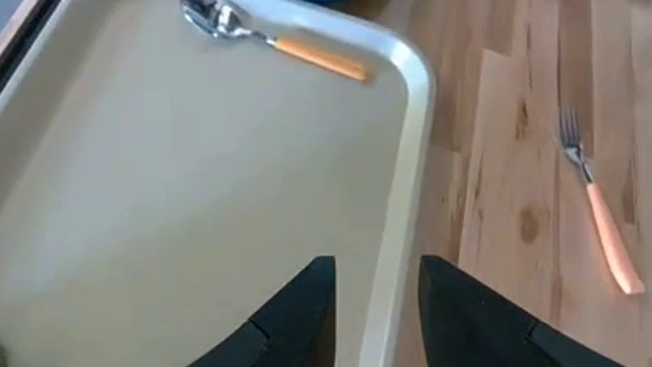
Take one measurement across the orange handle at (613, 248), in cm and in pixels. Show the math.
Physical size ≈ 11.0 cm
Edges: (586, 188), (634, 294)
Size in pixels = √((634 − 586)² + (294 − 188)²) = 116 px
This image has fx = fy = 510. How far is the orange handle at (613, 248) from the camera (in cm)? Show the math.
Distance = focal length × physical size ÷ size in pixels = 510 × 11.0 ÷ 116 = 48.4 cm
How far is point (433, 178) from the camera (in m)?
0.482
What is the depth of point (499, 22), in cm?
59.0
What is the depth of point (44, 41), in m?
0.435
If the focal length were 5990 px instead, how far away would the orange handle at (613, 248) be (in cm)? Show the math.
Distance = focal length × physical size ÷ size in pixels = 5990 × 11.0 ÷ 116 = 568.0 cm
